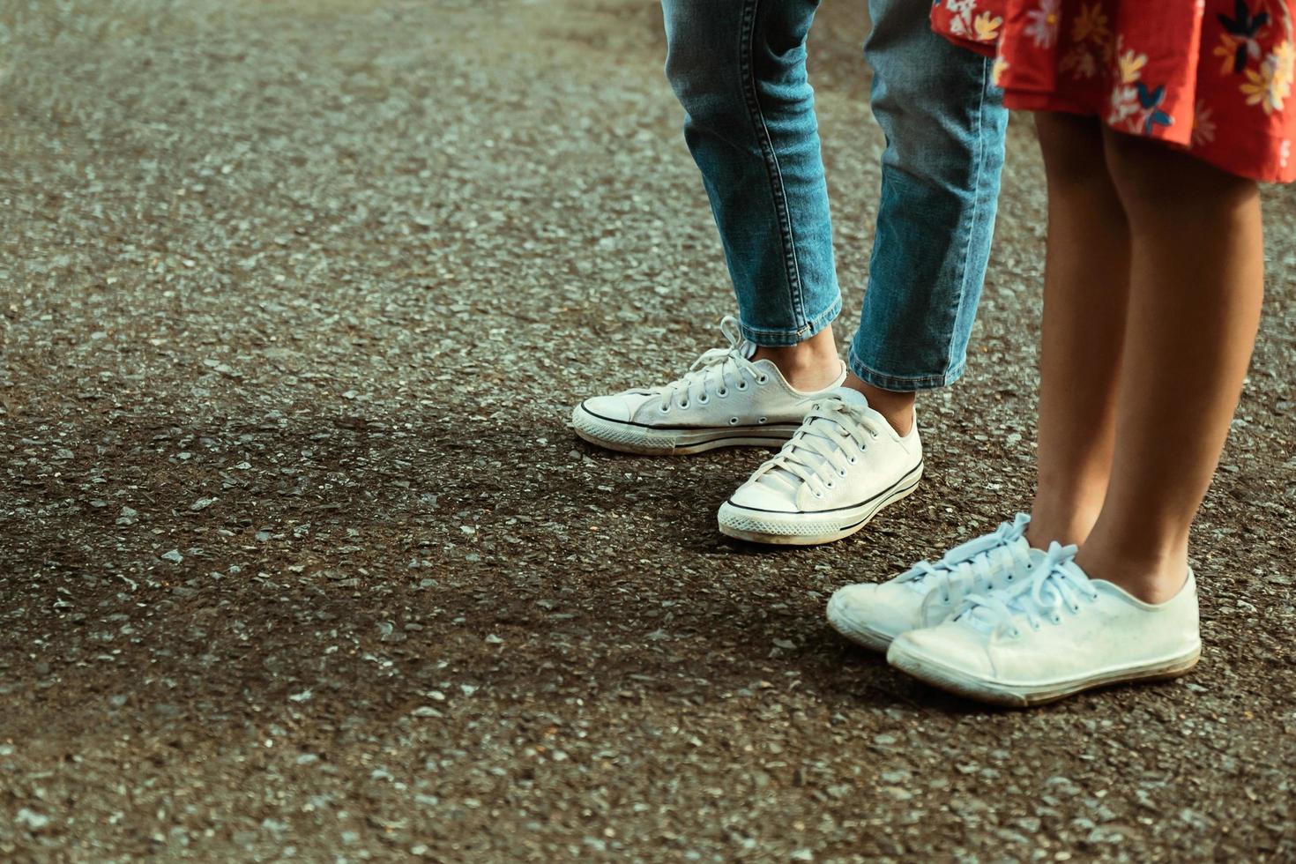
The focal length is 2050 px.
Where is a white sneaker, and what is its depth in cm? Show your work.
Location: (1053, 639)
Edges: (887, 657), (1195, 623)
Span in the image = √((1195 - 887)² + (657 - 623)²) = 310 px
True span ≈ 24.5 cm
Distance from the camera = focal length · true span / span in the image = 2050 · 24.5 / 310 = 162.0 cm
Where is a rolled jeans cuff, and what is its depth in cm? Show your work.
Location: (792, 334)
Edges: (748, 341), (840, 314)
Span in the image = √((840 - 748)² + (341 - 314)²) = 96 px
True span ≈ 9.5 cm
Distance from the camera = focal length · true span / span in the image = 2050 · 9.5 / 96 = 202.9 cm
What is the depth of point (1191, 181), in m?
1.475
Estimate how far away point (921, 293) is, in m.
1.838
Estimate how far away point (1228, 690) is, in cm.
167.5
